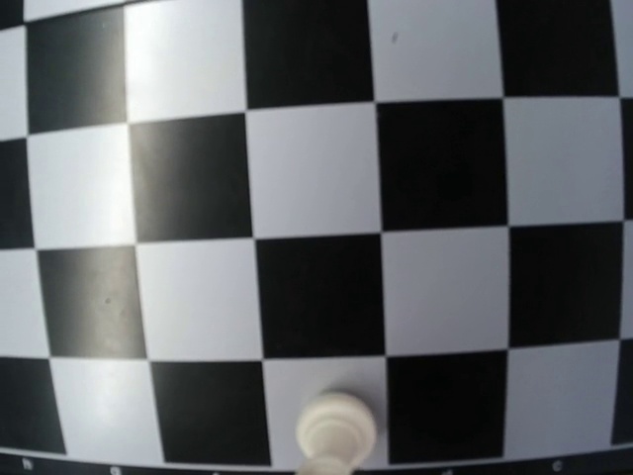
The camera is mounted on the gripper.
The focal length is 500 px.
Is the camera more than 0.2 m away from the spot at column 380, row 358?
no

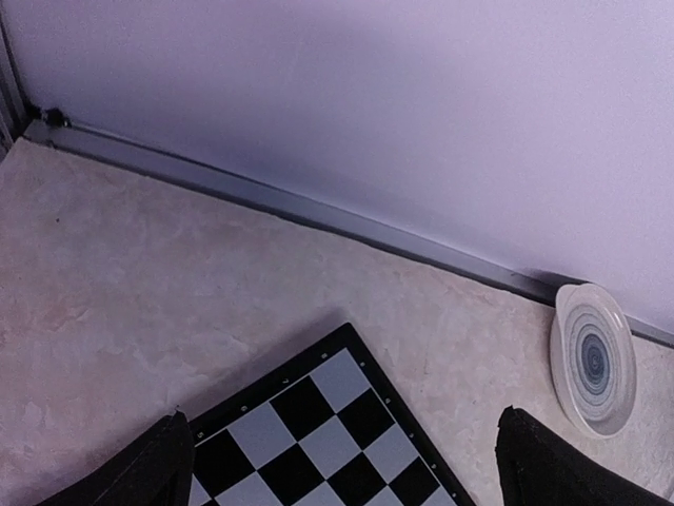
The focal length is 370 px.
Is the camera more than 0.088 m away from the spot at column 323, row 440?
yes

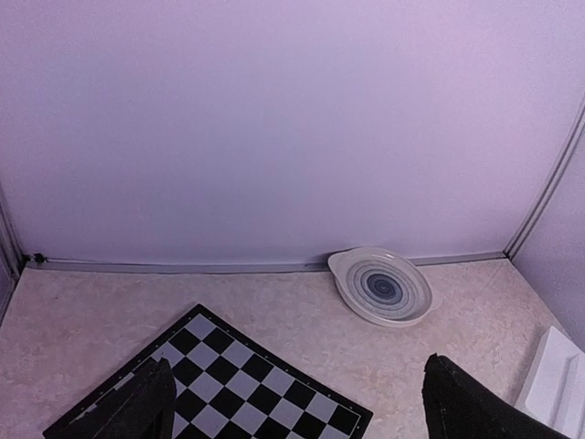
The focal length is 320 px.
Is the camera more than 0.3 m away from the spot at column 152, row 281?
yes

